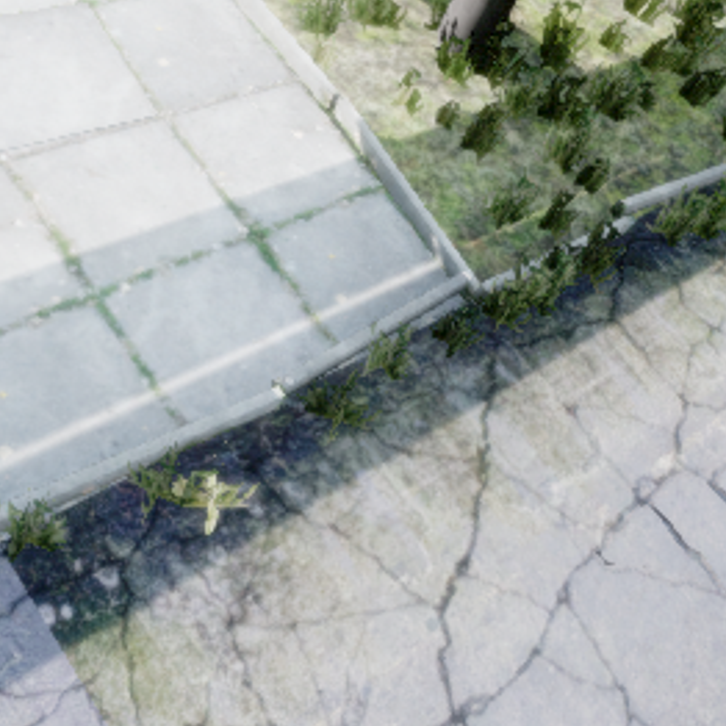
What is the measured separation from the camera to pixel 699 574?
16.5 feet

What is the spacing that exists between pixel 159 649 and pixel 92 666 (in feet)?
0.93

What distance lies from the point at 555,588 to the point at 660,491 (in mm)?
989

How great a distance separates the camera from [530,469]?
16.7 feet

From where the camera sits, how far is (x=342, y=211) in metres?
5.68

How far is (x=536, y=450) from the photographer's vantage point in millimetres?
5161

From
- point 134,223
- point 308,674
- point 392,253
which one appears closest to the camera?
point 308,674

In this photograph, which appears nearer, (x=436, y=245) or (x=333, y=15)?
(x=436, y=245)

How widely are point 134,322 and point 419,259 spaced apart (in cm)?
181

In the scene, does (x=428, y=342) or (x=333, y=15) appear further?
(x=333, y=15)

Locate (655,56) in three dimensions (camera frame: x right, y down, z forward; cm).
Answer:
(246, -255, 725)

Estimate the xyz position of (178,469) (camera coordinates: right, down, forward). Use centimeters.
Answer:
(-90, 54, 455)

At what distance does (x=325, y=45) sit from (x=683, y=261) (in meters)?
2.96

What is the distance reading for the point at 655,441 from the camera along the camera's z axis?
5.42 m

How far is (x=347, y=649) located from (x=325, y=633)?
134 mm

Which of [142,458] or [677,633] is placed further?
[677,633]

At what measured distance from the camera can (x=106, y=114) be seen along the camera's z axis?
18.2ft

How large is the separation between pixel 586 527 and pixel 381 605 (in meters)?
1.33

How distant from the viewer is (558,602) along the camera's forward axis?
4.71 metres

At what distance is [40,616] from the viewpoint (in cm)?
405

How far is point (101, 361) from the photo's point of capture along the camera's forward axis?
15.5ft

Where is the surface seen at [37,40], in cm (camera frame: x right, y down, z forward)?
(-194, -195, 566)

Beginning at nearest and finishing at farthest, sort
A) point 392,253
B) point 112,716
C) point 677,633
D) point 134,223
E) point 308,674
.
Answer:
point 112,716 < point 308,674 < point 677,633 < point 134,223 < point 392,253
